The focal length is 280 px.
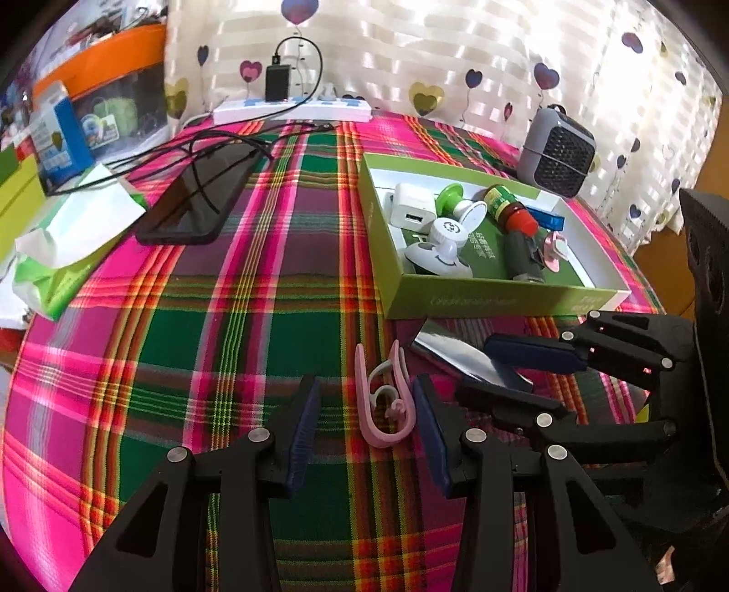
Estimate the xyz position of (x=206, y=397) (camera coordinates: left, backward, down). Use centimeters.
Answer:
(7.4, -11.3, 4.1)

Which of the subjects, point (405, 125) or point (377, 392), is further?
point (405, 125)

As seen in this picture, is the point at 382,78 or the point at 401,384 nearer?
the point at 401,384

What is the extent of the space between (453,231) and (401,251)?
3.9 cm

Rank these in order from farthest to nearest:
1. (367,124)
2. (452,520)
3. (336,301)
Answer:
(367,124) → (336,301) → (452,520)

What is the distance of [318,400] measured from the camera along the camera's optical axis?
4.36 inches

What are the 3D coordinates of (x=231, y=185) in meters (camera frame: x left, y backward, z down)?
(0.111, -0.201, -0.104)

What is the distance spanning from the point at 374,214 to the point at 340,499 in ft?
0.52

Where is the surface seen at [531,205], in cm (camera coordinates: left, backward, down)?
(-18.9, -26.1, -11.7)

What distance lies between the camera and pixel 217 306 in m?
0.14

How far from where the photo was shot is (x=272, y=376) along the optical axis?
12.5 cm

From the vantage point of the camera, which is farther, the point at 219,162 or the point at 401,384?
the point at 219,162

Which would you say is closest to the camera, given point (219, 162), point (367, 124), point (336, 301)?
point (336, 301)

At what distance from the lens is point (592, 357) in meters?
0.11

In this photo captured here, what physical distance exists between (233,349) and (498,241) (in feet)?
0.71

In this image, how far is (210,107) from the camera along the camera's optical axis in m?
0.38

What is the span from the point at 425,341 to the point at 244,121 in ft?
1.36

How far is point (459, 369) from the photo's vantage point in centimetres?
13.5

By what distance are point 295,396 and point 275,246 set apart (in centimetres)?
11.1

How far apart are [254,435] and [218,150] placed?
0.962ft

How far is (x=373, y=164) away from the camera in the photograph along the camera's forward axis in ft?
0.71

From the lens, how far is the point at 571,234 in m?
0.24

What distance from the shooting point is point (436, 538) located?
0.294 ft
